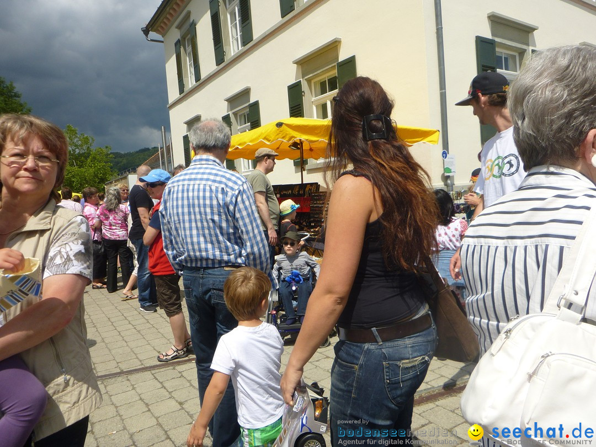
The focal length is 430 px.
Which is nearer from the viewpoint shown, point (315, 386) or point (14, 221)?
point (14, 221)

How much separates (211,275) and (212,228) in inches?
11.0

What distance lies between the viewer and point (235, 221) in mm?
2600

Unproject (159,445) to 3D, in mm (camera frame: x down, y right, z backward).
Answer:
(1492, -931, -2875)

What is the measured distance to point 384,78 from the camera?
8.09 metres

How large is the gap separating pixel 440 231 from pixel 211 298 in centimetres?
236

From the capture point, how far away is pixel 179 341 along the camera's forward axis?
4.42 m

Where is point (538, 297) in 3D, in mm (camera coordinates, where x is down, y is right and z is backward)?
(177, 573, -1018)

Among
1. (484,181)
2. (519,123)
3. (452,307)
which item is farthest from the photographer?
(484,181)

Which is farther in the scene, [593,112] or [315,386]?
[315,386]

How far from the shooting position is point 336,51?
9.02 meters

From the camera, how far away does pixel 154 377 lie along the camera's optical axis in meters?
4.01

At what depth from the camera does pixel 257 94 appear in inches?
459

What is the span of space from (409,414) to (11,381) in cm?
144

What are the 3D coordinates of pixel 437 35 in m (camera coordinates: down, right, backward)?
(-3.27, 2.42, -7.42)

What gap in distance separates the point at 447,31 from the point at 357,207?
740cm

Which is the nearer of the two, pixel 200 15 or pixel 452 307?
pixel 452 307

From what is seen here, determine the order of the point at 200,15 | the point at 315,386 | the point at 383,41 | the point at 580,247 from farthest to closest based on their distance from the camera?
the point at 200,15 > the point at 383,41 > the point at 315,386 > the point at 580,247

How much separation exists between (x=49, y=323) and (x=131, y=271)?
712 cm

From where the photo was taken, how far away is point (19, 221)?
1.54 metres

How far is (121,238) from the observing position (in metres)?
7.68

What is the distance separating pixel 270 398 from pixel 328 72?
8.48 metres

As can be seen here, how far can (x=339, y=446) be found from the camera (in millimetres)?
1576
